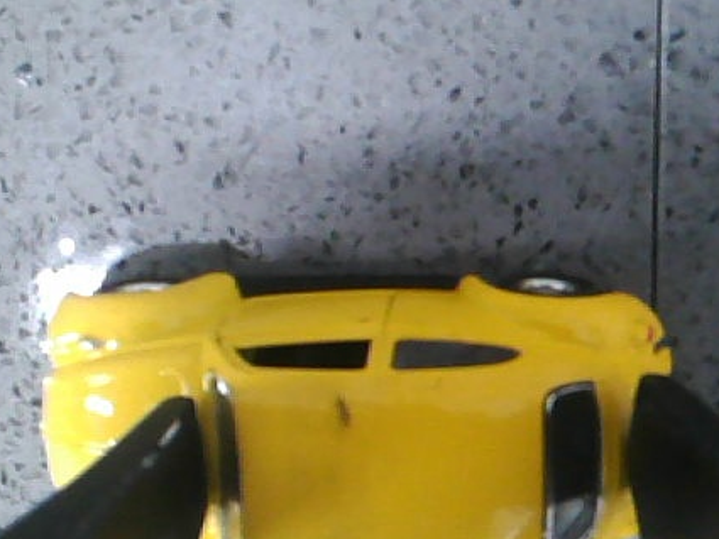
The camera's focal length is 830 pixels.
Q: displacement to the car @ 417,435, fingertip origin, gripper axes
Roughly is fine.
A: Left: 2 millimetres, up: 6 millimetres and back: 5 millimetres.
